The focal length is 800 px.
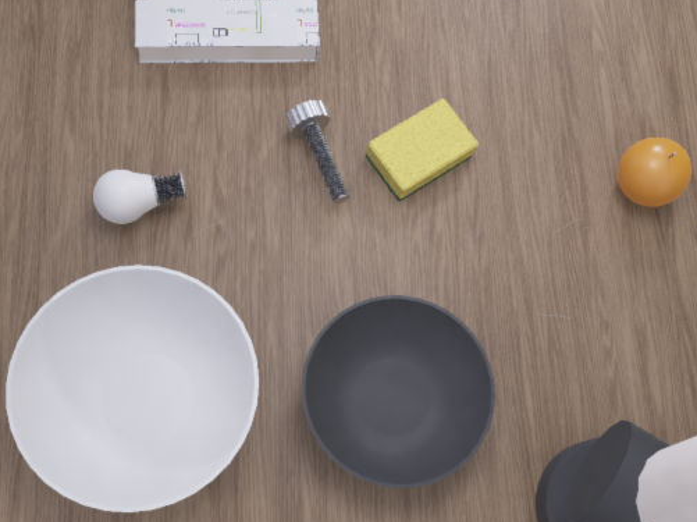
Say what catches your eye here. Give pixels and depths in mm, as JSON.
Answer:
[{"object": "bolt", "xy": [310, 130], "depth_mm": 723}, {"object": "bowl", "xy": [132, 389], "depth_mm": 655}, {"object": "sponge", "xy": [420, 149], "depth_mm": 725}]

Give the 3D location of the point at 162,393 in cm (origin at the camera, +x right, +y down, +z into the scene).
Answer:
(-15.5, 11.0, 65.6)

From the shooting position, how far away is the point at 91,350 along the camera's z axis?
0.65 metres

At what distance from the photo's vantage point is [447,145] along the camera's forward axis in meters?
0.73

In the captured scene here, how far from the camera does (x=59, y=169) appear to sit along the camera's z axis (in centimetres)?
71.6

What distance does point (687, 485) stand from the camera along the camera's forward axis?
47.5 centimetres

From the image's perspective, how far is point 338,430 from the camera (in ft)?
2.13

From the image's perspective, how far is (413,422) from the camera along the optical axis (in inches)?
26.29

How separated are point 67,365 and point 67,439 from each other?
0.06 m

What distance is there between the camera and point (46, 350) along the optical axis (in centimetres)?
62.1

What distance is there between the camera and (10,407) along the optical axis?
0.57 metres

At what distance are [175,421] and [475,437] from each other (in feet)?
0.80

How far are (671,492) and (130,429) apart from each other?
40.7 cm

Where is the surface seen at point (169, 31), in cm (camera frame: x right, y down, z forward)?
(-16.4, -20.9, 74.1)
